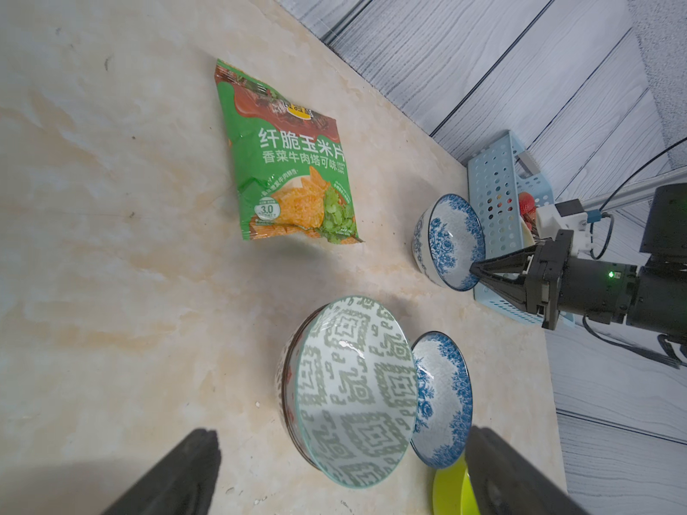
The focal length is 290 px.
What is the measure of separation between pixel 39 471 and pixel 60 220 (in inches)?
5.05

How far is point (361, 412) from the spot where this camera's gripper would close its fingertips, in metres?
0.158

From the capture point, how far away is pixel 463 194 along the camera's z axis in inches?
21.58

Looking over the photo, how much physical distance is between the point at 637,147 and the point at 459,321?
0.542m

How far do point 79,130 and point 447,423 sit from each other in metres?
0.379

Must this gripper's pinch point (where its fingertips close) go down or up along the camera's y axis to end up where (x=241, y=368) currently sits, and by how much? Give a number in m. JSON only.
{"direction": "down", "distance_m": 0.027}

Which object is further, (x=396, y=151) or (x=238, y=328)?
(x=396, y=151)

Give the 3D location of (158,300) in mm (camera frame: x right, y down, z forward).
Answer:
(-127, 28, 191)

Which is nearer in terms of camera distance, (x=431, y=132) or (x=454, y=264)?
(x=454, y=264)

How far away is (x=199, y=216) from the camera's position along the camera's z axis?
22.1 centimetres

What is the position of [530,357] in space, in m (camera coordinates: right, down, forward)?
(0.380, 0.192, 0.599)

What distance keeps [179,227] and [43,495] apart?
0.515 ft

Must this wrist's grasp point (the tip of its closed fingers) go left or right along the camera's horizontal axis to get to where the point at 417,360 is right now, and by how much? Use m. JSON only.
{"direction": "right", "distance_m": 0.080}

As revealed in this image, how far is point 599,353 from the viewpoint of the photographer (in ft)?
2.095

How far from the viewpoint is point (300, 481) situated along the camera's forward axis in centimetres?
22.8

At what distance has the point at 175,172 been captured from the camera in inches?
8.55

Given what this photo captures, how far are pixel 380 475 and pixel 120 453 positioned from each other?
16.2 cm

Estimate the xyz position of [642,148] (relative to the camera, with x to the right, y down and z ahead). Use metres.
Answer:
(0.602, -0.206, 0.620)

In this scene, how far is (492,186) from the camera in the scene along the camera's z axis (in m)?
0.521

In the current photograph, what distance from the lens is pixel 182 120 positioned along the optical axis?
230 millimetres

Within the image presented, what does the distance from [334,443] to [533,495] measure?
0.174 m

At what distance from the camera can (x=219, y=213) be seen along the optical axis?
23.3 cm

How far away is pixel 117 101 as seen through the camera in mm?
201

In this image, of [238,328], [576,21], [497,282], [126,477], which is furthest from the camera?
[576,21]

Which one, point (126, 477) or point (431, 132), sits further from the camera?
point (431, 132)

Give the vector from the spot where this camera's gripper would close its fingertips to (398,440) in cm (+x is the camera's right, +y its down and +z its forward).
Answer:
(4.5, 7.4, 12.0)

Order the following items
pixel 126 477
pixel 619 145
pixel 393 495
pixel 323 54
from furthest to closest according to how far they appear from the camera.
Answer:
pixel 619 145 → pixel 323 54 → pixel 393 495 → pixel 126 477
